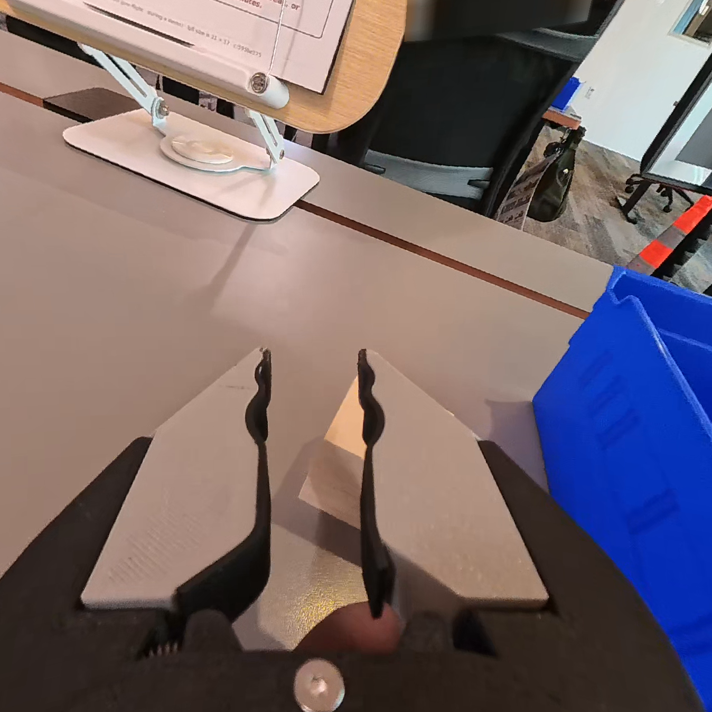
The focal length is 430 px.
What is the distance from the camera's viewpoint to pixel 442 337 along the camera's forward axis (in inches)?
13.77

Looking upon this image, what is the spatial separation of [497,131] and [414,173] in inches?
6.61

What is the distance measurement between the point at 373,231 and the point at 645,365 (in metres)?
0.301

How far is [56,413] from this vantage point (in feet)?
0.640

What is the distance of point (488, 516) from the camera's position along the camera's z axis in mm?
76

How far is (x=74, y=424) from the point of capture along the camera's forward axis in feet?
0.634

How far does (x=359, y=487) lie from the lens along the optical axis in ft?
0.598

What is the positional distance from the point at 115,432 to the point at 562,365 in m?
0.271

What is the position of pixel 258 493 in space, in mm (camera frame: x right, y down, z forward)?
(-19, 26, 77)

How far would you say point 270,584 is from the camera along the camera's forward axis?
0.169 m

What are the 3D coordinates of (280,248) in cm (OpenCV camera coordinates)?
(-6.8, -9.1, 37.5)

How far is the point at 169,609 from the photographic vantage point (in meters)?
0.057

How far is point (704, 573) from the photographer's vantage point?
14.7cm

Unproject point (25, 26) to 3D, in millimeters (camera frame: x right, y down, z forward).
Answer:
(-1239, -1215, 1592)

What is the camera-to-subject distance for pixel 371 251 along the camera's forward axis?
0.421 meters

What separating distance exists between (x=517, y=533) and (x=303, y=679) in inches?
1.72

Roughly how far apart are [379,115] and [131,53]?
2.231 ft
